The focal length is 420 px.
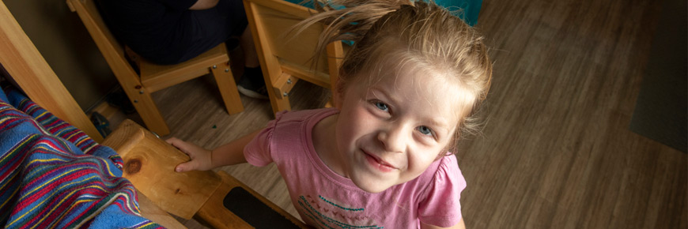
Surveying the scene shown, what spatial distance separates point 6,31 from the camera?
469mm

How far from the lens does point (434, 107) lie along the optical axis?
1.74ft

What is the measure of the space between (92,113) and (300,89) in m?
0.79

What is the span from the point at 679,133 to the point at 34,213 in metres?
1.97

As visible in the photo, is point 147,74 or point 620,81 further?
point 620,81

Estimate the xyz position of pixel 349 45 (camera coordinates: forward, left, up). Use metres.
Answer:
(1.21, -0.02, 0.20)

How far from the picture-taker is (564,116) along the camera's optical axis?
162 cm

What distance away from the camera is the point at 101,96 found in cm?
167

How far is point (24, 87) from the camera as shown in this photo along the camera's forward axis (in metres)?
0.52

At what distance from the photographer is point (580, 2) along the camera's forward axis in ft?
6.86

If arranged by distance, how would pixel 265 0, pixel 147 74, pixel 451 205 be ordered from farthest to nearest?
pixel 147 74
pixel 265 0
pixel 451 205

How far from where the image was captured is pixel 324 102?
1.65 meters

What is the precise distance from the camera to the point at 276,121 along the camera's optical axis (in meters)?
0.83

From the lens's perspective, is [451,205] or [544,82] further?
[544,82]

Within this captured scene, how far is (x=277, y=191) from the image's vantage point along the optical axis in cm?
141

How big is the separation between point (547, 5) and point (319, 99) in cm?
129

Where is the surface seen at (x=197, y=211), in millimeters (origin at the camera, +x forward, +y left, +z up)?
(735, 260, -171)

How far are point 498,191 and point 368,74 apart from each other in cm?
101

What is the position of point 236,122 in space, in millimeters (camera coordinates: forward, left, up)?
(1611, 416, -29)

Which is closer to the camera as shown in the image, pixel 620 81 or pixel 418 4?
pixel 418 4

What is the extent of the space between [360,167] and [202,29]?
978 mm

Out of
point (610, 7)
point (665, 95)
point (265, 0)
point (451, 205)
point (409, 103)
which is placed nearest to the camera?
point (409, 103)

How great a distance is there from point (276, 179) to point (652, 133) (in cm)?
141
